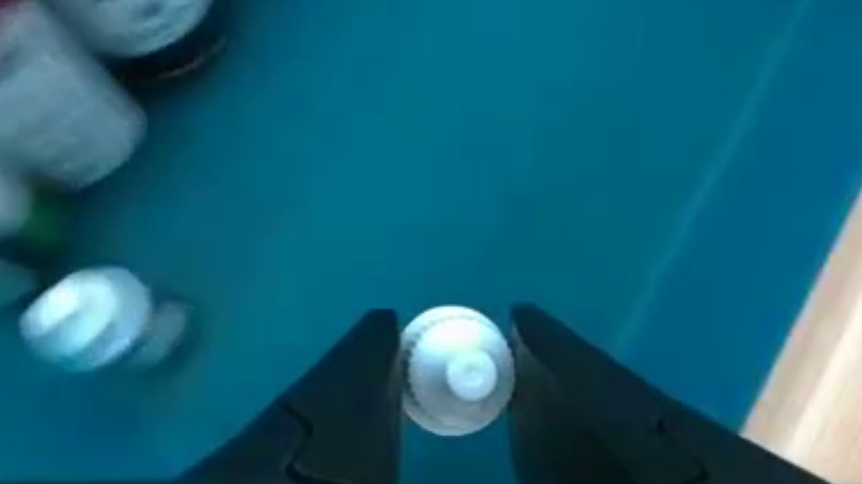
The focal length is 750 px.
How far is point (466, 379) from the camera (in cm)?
9.4
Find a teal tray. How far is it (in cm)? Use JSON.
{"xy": [542, 104], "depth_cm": 19.9}
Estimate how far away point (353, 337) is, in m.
0.094
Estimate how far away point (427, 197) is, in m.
0.194
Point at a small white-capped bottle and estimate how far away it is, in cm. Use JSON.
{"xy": [457, 349], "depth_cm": 9.6}
